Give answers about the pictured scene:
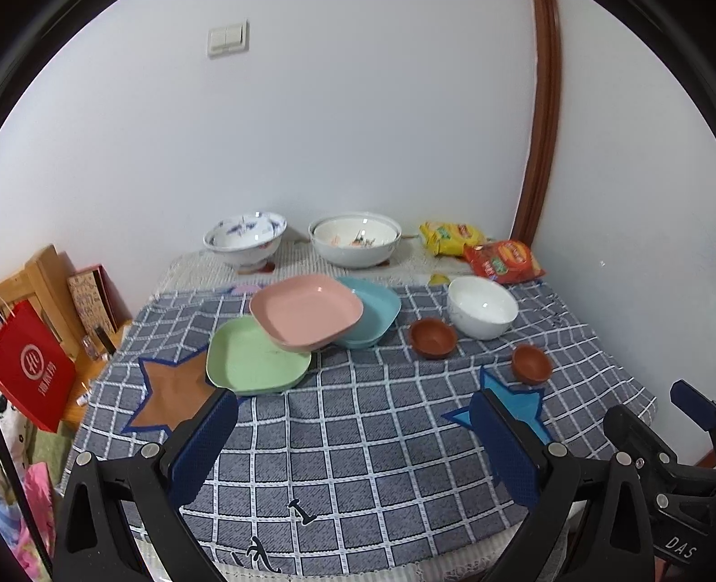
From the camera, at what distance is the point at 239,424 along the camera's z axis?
283mm

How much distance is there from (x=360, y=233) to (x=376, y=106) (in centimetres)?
31.3

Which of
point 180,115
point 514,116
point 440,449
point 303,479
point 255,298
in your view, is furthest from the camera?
point 514,116

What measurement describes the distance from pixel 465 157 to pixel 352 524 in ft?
2.55

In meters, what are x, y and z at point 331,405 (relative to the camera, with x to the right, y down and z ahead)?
(-0.032, 0.137, 0.312)

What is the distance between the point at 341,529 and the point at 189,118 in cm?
76.3

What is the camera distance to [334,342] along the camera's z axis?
1.278ft

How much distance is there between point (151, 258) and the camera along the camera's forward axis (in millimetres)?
602

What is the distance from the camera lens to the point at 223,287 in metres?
0.50

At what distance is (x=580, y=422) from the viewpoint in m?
0.27

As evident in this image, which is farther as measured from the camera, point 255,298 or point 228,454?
point 255,298

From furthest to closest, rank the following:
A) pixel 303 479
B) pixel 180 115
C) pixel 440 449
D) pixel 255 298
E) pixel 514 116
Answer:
pixel 514 116 > pixel 180 115 > pixel 255 298 > pixel 440 449 > pixel 303 479

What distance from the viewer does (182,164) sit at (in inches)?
19.94

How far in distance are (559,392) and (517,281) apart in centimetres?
28.8

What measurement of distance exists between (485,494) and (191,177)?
787mm

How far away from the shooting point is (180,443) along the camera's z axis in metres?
0.06

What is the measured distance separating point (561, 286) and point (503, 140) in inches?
17.28

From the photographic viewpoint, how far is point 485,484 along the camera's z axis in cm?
22.8

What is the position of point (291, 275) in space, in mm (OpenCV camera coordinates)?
(-132, -32, 542)

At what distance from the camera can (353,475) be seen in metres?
0.24

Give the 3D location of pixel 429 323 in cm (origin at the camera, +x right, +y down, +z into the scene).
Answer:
(10.8, 4.8, 40.9)

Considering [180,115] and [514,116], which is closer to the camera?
[180,115]

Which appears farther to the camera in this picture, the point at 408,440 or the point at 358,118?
the point at 358,118
